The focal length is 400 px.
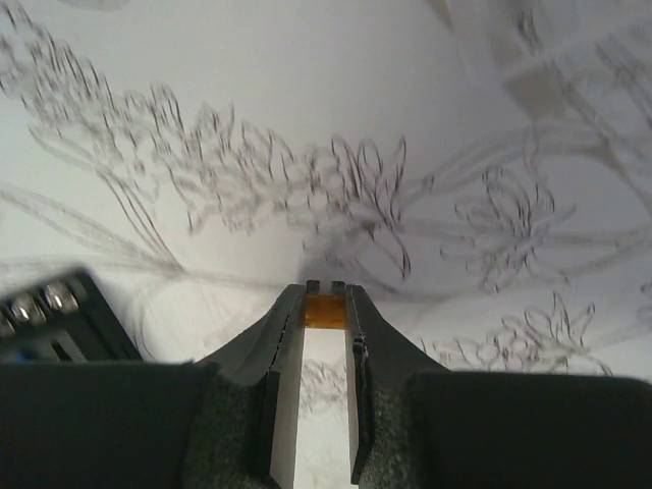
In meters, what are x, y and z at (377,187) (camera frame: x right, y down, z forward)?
(0.017, -0.020, 0.139)

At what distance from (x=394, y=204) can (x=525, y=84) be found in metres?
0.06

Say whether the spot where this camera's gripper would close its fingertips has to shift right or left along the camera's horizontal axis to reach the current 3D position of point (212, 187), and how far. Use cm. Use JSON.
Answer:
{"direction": "left", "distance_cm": 3.6}

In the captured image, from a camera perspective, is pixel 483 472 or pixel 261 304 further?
pixel 261 304

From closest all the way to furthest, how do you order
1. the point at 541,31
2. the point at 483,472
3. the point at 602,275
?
the point at 483,472 → the point at 541,31 → the point at 602,275

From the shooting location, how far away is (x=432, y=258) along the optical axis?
14.7 cm

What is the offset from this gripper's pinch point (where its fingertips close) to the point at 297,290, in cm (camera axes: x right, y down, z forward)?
(-0.5, -0.3, -1.4)

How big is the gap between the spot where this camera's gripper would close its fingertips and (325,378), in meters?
0.04

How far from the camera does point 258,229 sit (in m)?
0.15

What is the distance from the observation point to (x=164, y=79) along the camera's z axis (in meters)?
0.13

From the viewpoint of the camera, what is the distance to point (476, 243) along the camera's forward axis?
0.14 m

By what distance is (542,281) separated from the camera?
14.9 centimetres

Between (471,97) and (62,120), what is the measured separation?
137 mm

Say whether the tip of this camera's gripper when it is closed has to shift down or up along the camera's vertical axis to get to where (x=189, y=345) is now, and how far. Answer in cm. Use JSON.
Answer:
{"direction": "down", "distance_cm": 2.3}

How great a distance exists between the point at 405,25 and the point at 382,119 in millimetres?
28

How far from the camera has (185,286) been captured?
0.507 ft

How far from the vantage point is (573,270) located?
14.7cm

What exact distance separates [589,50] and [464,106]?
4.0 centimetres

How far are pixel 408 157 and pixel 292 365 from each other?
0.259 ft

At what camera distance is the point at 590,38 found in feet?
0.40

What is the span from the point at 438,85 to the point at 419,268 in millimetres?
63

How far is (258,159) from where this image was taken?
138 millimetres

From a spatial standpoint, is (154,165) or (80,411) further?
(154,165)

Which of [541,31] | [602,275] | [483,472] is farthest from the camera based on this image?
[602,275]

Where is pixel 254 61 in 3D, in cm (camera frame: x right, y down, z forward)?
(-2.4, -5.9, 12.7)

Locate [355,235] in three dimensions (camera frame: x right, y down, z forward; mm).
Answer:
(9, -4, 145)

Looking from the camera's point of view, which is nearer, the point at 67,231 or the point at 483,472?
the point at 483,472
